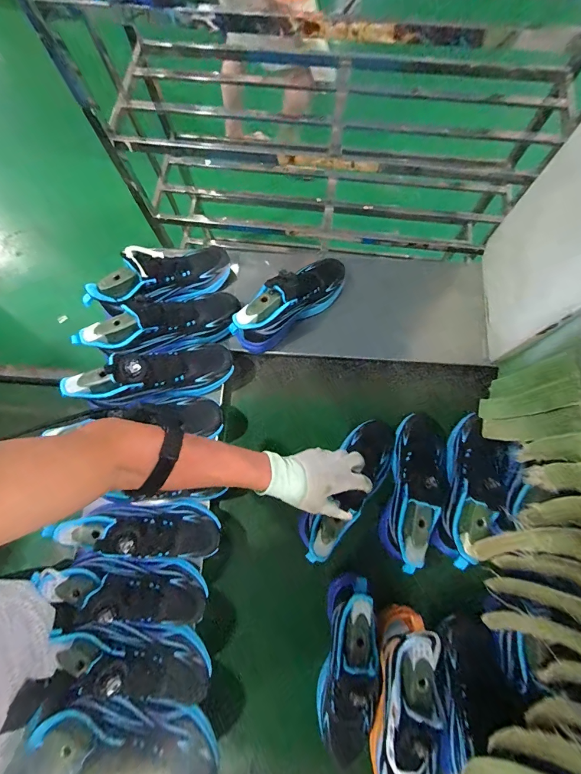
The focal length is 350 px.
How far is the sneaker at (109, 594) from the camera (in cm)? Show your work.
Edges: (37, 590), (207, 587)
True size across the line of sight ≈ 27.1 cm
Apparent size = √((207 - 37)² + (590 - 587)²) = 170 px
Distance from the camera = focal length · true size / apparent size = 350 · 27.1 / 170 = 55.8 cm
